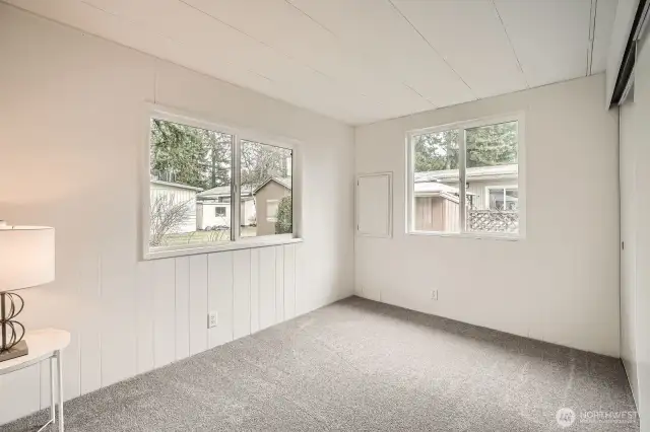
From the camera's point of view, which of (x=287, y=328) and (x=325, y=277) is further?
(x=325, y=277)

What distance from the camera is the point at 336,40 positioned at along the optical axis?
2.21 m

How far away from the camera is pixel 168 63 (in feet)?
8.38

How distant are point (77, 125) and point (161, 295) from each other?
132cm

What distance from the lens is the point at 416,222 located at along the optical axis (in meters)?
4.02

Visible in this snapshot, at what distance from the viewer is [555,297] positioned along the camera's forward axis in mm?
2967

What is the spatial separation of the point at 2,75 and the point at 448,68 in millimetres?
2969

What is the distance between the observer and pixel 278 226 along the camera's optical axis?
12.0ft

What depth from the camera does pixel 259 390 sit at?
221cm

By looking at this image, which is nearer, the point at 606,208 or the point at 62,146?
the point at 62,146

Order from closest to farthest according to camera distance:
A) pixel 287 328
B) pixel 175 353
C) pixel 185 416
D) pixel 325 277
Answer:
pixel 185 416 < pixel 175 353 < pixel 287 328 < pixel 325 277

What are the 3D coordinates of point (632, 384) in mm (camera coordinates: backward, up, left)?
(-2172, -1129, -2051)

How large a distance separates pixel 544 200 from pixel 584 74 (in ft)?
3.58

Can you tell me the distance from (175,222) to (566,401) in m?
3.10

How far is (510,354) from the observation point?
2766mm

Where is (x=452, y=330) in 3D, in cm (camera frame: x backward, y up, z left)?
(-332, -117, -130)

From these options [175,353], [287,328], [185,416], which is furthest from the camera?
[287,328]

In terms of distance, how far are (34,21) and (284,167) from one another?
2.27m

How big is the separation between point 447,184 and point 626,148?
161cm

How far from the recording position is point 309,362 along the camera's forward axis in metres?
2.63

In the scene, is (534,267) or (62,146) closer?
(62,146)

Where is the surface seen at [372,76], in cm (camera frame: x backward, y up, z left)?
(-281, 121, -41)

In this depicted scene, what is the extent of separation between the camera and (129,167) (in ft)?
7.76
